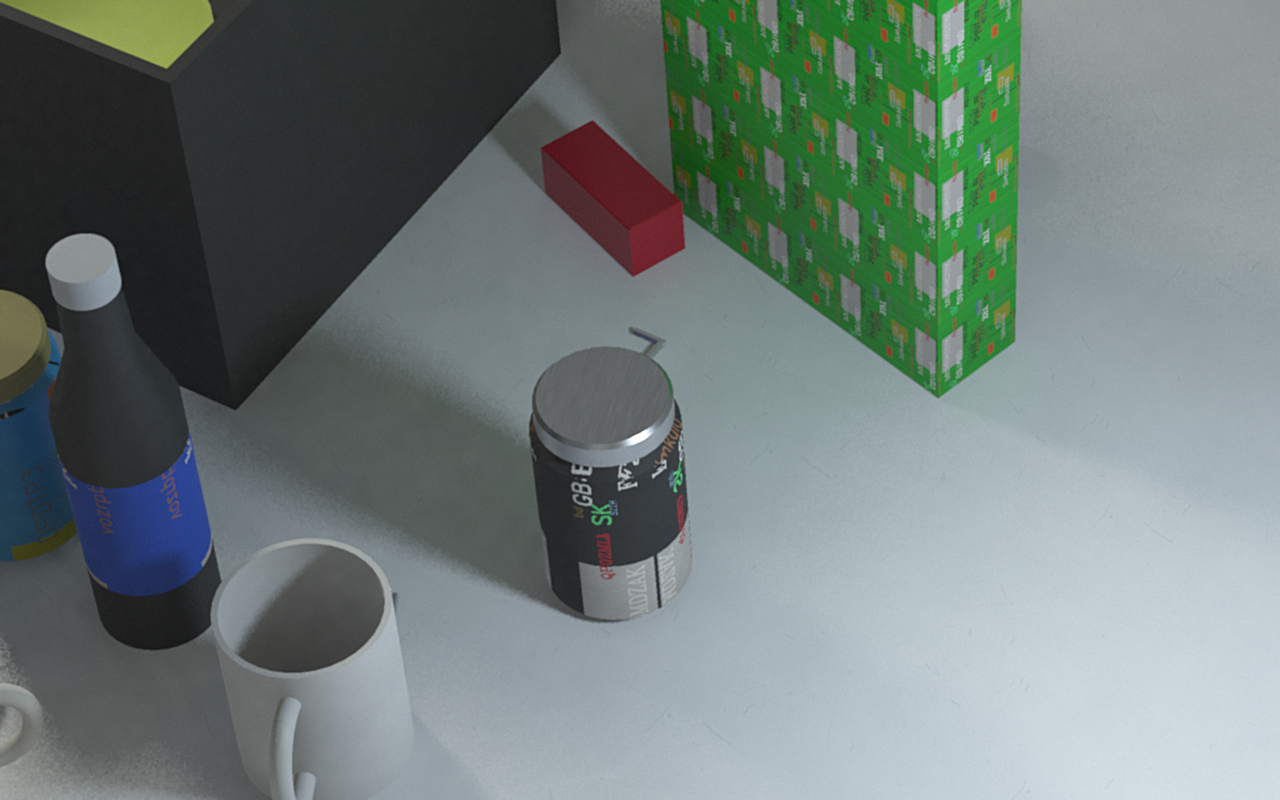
Who is nearer to the camera, the block near (x=613, y=198) or the mug near (x=324, y=710)? the mug
Who is nearer to the camera, the spot at pixel (x=480, y=133) or the bottle near (x=127, y=460)? the bottle near (x=127, y=460)
Who is nearer to the camera, the spot at pixel (x=560, y=190) or the jar near (x=610, y=483)? the jar near (x=610, y=483)
What's the range from the camera to the spot at pixel (x=919, y=376)? around 1.87 m
i need the depth for the spot at pixel (x=605, y=576) around 1.75 m
